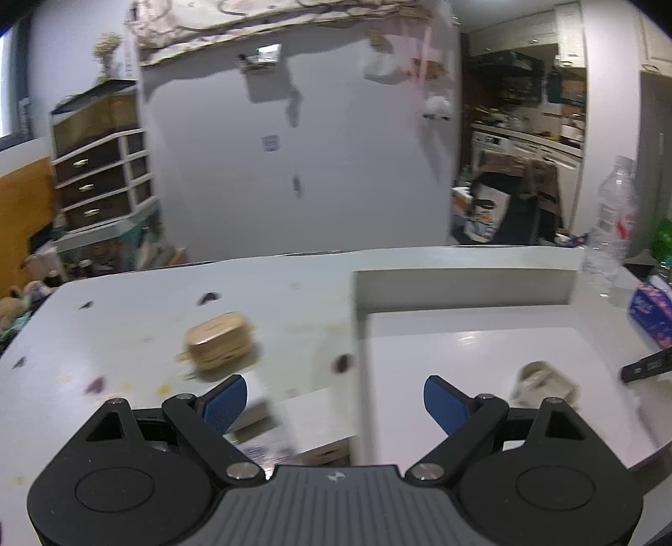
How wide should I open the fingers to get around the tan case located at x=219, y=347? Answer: 4.7 cm
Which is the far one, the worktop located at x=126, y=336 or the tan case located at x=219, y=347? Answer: The worktop is more distant.
